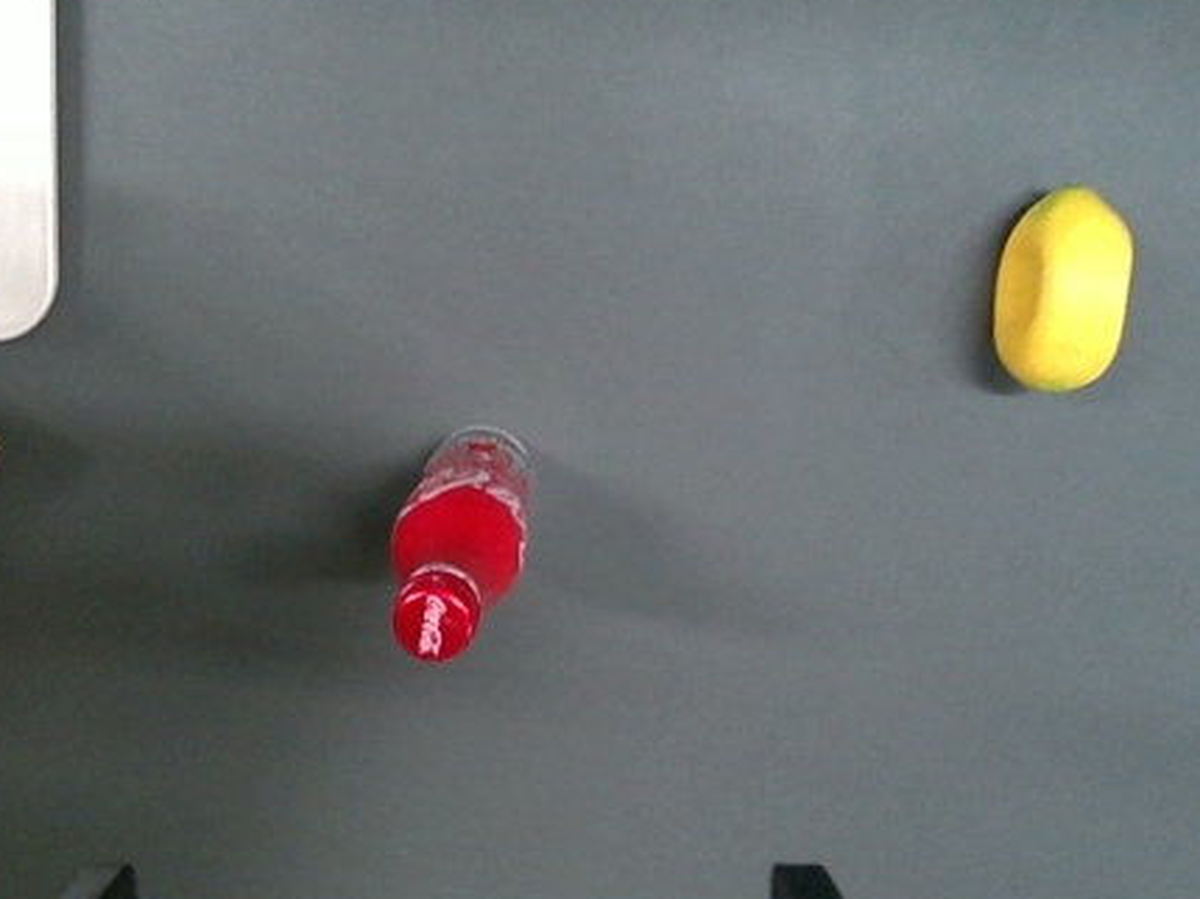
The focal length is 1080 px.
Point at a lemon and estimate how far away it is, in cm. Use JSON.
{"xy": [1061, 291], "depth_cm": 44.6}
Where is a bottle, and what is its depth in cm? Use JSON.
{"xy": [456, 545], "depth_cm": 38.9}
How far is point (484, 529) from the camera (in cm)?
40.4
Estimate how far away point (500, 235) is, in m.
0.50
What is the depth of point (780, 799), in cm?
57.6
